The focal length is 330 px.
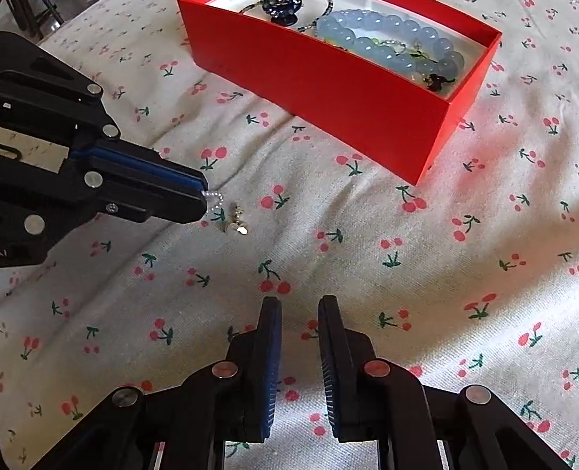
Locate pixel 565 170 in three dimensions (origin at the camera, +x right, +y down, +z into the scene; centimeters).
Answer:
(16.1, -3.6, 13.9)

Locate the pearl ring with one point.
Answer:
[216, 200]

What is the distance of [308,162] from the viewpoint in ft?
0.53

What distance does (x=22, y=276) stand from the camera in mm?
148

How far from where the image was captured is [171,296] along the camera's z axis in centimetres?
14.1

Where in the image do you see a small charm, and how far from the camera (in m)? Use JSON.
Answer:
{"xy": [238, 220], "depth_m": 0.156}

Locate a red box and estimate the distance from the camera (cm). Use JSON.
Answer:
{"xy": [326, 97], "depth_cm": 14.8}

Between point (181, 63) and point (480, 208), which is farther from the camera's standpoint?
point (181, 63)

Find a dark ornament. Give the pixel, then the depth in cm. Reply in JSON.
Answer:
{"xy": [280, 5], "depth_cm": 15.9}

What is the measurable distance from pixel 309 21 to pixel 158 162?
123 millimetres

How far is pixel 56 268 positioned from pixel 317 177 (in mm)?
149

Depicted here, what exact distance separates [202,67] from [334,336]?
200mm

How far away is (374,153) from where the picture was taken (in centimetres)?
15.6

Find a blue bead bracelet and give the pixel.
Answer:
(390,41)

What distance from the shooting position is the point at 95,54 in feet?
0.81

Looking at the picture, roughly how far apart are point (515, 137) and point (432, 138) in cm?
8.6

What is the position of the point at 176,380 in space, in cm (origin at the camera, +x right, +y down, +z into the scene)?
(-4.7, 6.0, 12.1)

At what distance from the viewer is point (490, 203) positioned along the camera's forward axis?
140mm

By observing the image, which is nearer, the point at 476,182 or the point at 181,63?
the point at 476,182

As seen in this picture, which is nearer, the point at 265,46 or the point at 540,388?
the point at 540,388

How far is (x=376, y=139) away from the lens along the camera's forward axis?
0.483ft

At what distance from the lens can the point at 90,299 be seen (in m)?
0.14
